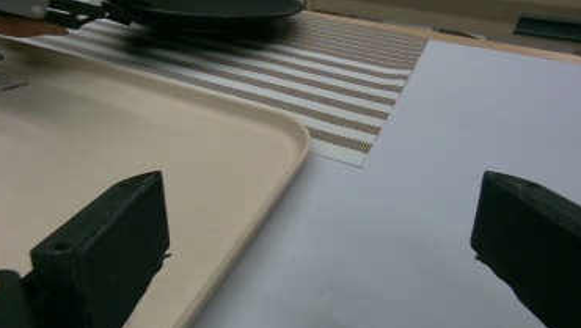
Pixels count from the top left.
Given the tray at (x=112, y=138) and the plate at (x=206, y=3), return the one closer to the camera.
The tray
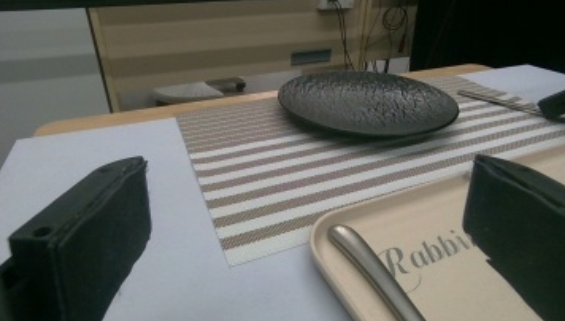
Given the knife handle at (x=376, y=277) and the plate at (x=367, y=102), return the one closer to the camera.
The knife handle
